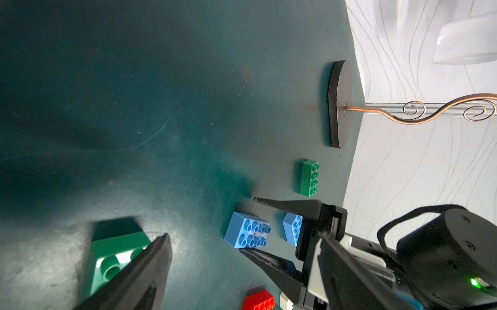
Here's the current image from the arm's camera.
lateral gap from the fingertips to the blue brick near [247, 230]	Right by 0.001 meters
gripper tip distance to the green studded plastic brick near [309, 182]	0.263 meters
fingers to the blue brick near [247, 230] forward along the tool axis	0.079 meters
